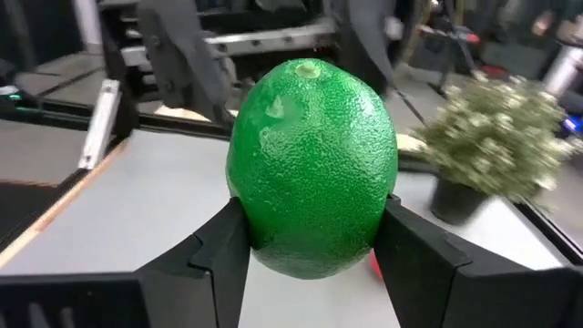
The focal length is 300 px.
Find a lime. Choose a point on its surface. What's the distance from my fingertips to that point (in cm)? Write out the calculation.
Where the fingertips would meet: at (318, 211), depth ~ 10.9 cm
Lime: at (311, 164), depth ~ 8.2 cm
Ahead = object depth - fingertip depth = 8.2 - 10.9 = -2.7 cm
Right of the fingertips ~ -0.5 cm
Down from the fingertips ~ -1.8 cm
Total distance = sqrt(ahead**2 + right**2 + down**2) = sqrt((-2.7)**2 + (-0.5)**2 + (-1.8)**2) = 3.3 cm
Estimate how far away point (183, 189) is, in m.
0.439
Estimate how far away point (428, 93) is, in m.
4.007
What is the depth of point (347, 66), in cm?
16.4
